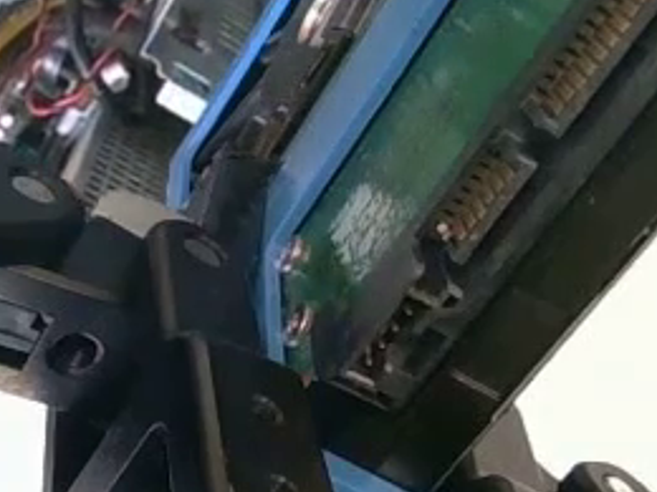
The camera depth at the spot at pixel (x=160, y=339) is 3.9 inches.
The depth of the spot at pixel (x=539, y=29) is 4.0 inches.
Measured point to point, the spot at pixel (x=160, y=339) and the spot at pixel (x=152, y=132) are 11.1 inches apart.
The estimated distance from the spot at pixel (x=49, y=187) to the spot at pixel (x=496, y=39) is 2.0 inches.
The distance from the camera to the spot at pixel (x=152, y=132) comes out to 14.6 inches.
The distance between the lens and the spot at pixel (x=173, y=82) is 11.5 inches.
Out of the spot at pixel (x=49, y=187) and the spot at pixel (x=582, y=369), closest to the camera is the spot at pixel (x=49, y=187).
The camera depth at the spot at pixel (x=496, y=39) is 4.3 inches.
